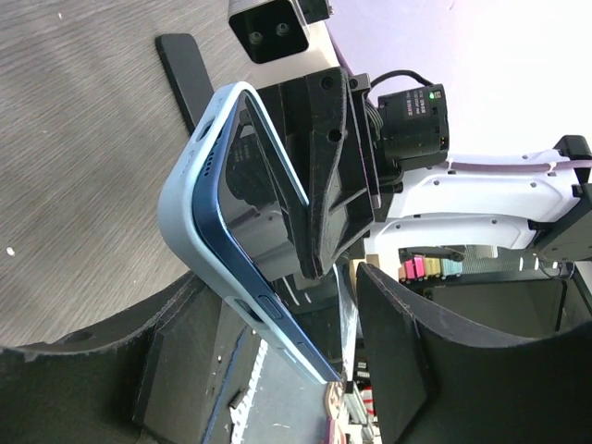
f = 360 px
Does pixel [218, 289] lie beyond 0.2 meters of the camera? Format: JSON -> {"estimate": false}
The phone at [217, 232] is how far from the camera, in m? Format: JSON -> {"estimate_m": 0.097}
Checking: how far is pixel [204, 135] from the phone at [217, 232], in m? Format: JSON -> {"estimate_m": 0.030}
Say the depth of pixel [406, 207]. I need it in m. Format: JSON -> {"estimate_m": 0.375}
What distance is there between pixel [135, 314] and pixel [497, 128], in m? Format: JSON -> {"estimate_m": 0.729}
